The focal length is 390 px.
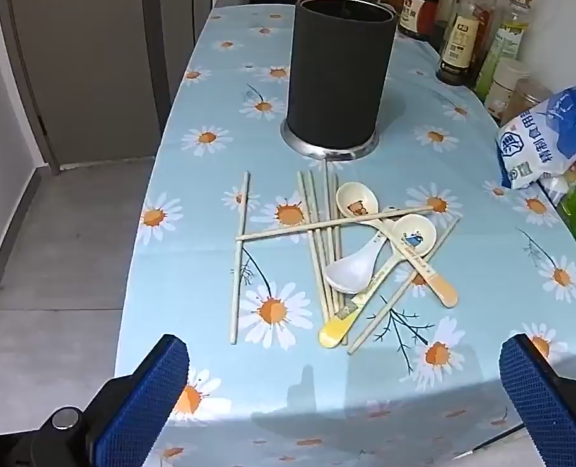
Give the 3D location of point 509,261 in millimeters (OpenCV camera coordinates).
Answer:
(217, 28, 341)

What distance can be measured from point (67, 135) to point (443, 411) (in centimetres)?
187.5

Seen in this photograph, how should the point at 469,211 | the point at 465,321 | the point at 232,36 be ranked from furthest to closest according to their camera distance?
the point at 232,36
the point at 469,211
the point at 465,321

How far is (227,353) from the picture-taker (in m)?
0.28

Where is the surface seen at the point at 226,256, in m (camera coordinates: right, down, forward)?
(-0.054, 0.020, 0.342)

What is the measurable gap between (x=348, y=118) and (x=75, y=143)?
5.558ft

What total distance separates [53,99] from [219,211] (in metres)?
1.57

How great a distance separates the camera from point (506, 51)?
482mm

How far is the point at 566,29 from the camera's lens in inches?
15.31

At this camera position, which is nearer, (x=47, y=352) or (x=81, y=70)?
(x=47, y=352)

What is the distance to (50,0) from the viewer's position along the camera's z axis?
1110mm

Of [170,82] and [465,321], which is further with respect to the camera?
[170,82]

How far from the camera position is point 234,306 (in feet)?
1.00

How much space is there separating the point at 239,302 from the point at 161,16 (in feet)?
4.48

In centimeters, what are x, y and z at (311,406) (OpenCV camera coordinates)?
(1.4, 12.2, 25.6)

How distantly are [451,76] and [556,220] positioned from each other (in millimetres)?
321

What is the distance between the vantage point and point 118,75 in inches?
56.07

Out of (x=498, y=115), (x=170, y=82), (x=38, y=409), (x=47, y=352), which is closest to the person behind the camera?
(x=498, y=115)

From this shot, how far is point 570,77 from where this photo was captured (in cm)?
40.3

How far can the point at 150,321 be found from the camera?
11.67 inches

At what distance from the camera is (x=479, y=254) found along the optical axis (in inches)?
13.66

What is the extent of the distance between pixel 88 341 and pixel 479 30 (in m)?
1.41

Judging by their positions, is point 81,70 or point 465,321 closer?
point 465,321
